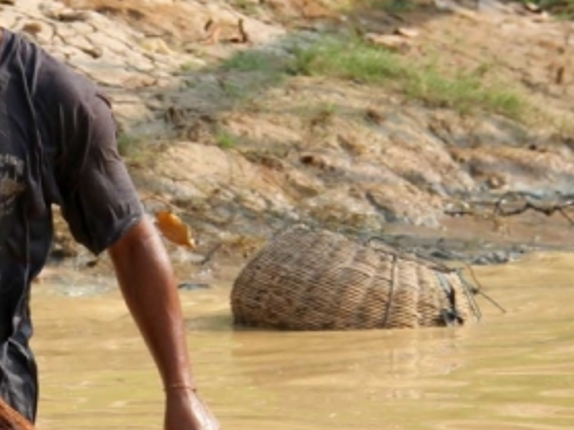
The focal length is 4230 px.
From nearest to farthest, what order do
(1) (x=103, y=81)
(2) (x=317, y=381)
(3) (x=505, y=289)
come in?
(2) (x=317, y=381) → (3) (x=505, y=289) → (1) (x=103, y=81)

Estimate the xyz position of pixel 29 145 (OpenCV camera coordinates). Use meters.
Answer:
(-0.53, -0.15, 8.75)

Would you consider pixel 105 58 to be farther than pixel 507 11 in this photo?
No

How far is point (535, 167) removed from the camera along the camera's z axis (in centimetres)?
2285

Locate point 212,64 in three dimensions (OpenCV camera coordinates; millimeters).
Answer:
(-392, -795, 22410)

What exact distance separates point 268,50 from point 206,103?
2.03 metres

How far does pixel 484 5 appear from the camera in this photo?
26.9 metres

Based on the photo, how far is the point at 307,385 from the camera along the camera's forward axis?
1420 centimetres

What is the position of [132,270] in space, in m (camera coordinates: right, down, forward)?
(-0.32, 0.12, 8.89)

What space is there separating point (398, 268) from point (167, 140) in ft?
12.6

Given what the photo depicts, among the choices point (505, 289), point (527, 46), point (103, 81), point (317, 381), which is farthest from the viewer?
point (527, 46)

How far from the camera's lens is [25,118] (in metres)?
8.74

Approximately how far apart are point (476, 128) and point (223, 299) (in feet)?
17.4

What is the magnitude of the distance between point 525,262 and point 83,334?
3814 millimetres

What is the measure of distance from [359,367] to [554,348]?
29.1 inches

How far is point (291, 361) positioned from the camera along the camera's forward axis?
15132mm

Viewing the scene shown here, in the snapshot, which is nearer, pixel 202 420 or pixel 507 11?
pixel 202 420

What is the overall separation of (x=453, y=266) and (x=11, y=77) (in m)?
8.42

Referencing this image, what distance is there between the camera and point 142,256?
8.88m

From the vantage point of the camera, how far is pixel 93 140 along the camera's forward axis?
346 inches

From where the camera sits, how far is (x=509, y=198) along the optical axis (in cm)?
2166

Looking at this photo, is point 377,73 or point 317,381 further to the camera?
point 377,73

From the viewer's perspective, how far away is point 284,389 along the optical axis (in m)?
14.0
